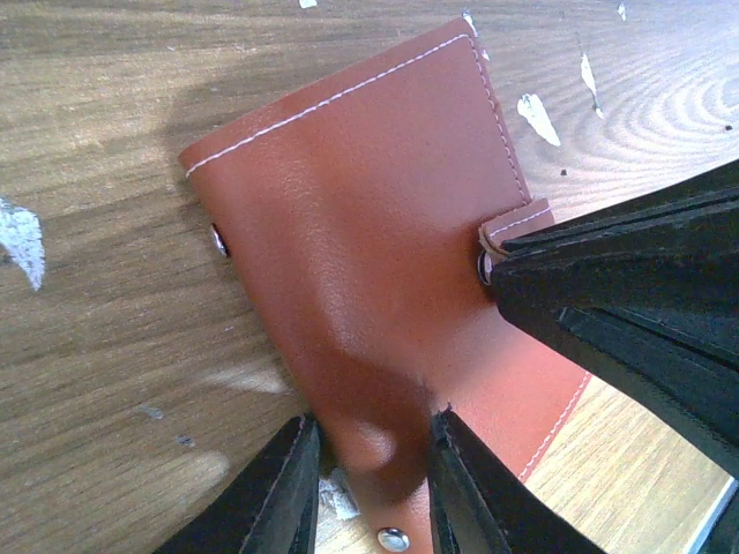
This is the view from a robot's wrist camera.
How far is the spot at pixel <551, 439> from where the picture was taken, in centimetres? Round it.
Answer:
12 cm
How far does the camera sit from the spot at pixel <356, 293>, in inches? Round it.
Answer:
3 in
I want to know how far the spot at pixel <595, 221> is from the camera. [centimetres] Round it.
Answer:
8 cm
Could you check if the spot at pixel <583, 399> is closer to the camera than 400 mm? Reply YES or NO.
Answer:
YES
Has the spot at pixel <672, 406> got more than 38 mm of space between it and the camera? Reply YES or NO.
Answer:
YES
